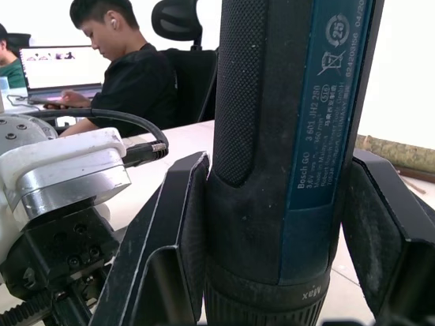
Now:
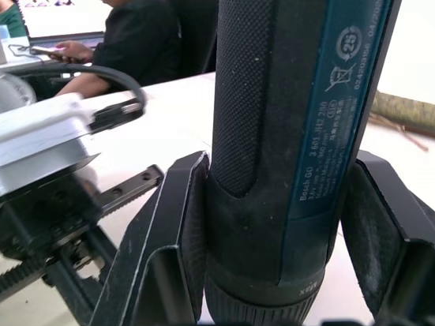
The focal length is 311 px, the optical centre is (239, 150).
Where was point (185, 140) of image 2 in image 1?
hidden
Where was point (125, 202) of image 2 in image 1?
hidden
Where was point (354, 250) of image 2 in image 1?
on the gripper
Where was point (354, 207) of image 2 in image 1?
on the gripper
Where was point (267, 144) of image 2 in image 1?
moved
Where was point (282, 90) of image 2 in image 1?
moved
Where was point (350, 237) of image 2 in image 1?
on the gripper
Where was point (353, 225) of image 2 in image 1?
on the gripper
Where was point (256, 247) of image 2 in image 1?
moved
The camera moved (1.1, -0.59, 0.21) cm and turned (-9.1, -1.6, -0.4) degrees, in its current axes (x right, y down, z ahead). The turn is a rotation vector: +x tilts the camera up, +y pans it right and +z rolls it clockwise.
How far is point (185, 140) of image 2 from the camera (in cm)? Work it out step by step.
Match in image 1: hidden, so can't triangulate
Depth by eye ≈ 44.5 cm
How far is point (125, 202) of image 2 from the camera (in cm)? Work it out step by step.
Match in image 1: hidden, so can't triangulate
Depth by eye ≈ 18.6 cm
